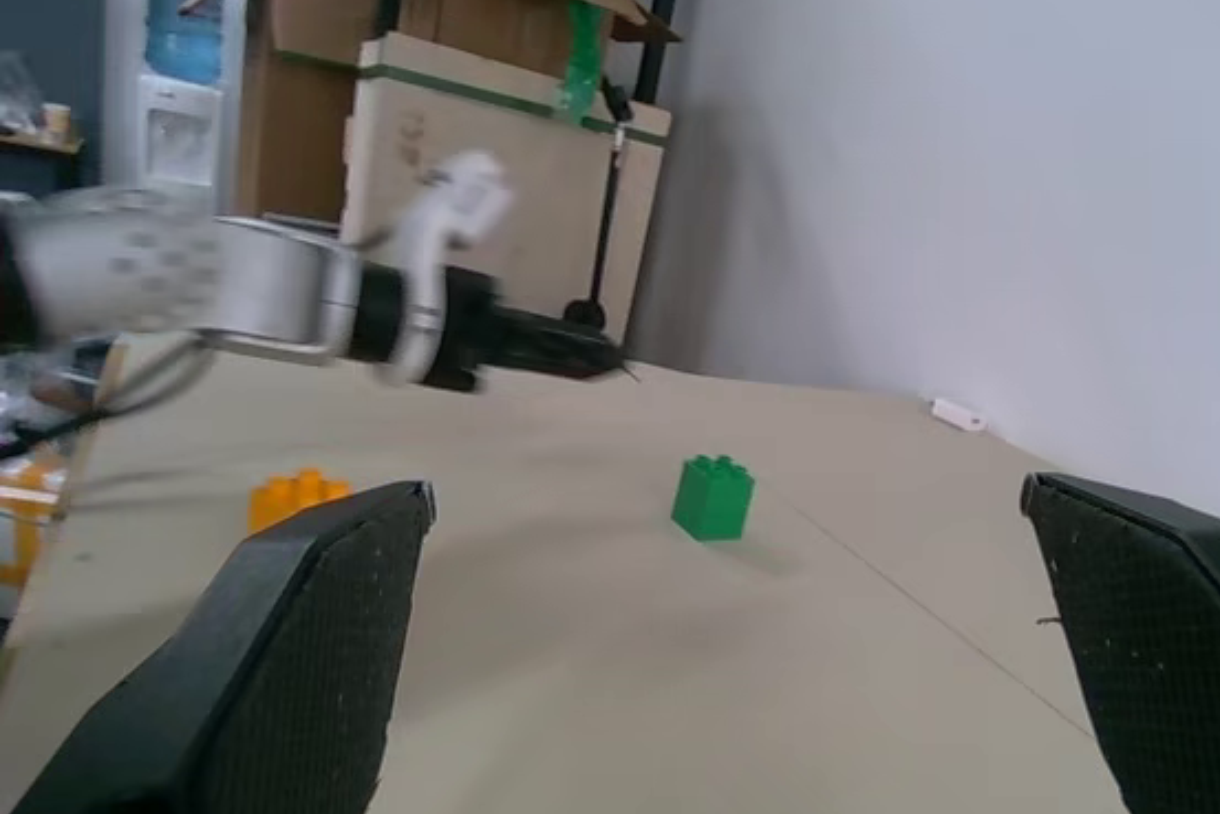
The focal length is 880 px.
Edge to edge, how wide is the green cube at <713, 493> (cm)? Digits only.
4.1

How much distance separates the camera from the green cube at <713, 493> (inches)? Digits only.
19.1

